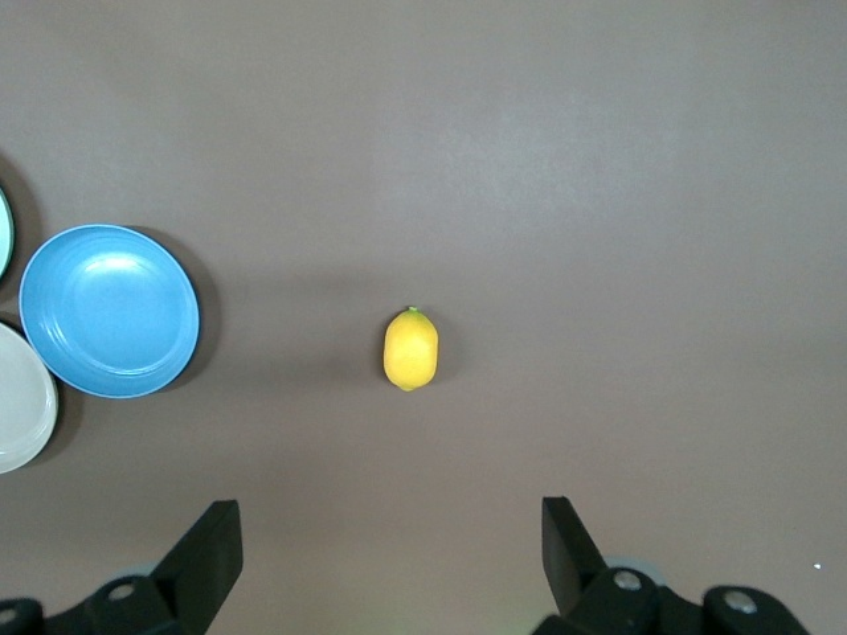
Would the lemon near (410, 357) go between two walls 40 millimetres apart? Yes or no? No
How much is the width of the blue plate near (110, 311), in mm? Roughly 195 millimetres.
how far is the blue plate near (110, 311) from the lemon near (410, 357) in real life
(Unit: mm) Approximately 358 millimetres.
Tell me the actual length of the lemon near (410, 357). (Unit: mm) Estimated 91 millimetres.
